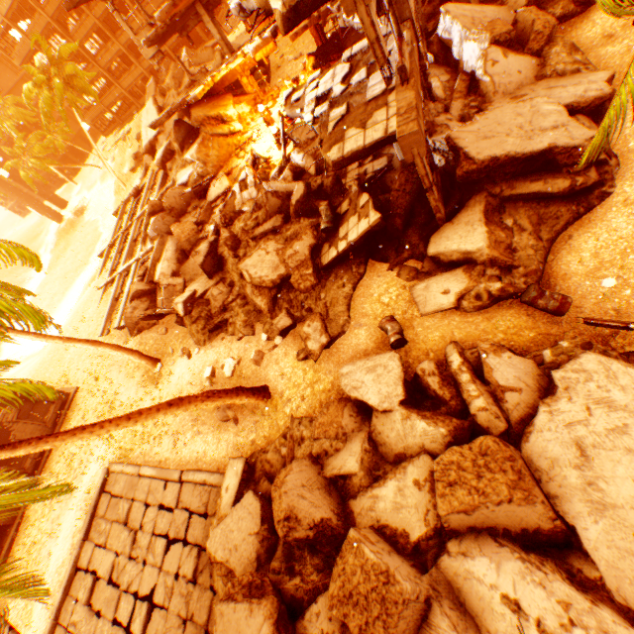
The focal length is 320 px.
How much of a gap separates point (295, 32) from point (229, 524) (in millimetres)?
18528

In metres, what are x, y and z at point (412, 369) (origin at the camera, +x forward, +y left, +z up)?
(8.57, -2.58, -1.43)

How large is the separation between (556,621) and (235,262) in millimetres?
12695

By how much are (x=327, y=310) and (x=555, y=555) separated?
7.74 metres

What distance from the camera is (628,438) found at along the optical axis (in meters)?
5.52

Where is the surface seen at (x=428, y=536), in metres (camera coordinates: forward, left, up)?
(5.67, -1.99, -3.93)

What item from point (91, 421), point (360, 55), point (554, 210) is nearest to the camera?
point (554, 210)

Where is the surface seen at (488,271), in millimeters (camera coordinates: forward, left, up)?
(8320, -4511, 1183)

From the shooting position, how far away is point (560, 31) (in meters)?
11.1

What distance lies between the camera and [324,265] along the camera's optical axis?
37.0ft

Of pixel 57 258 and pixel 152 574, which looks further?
pixel 57 258

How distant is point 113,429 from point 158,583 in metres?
5.78

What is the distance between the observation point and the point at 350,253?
10883 mm

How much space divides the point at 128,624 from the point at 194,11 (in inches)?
1076

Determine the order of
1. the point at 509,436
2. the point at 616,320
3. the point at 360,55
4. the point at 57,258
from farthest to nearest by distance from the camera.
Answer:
the point at 57,258 → the point at 360,55 → the point at 616,320 → the point at 509,436

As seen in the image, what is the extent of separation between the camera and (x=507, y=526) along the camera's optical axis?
5.18 meters

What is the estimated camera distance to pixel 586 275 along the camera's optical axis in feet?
26.0

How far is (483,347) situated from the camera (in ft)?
25.2

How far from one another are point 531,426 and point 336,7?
15.5 meters

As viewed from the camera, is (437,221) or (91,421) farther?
(91,421)

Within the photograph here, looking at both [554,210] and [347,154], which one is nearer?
[347,154]

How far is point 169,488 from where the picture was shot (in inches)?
448

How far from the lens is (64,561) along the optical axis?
1309 cm
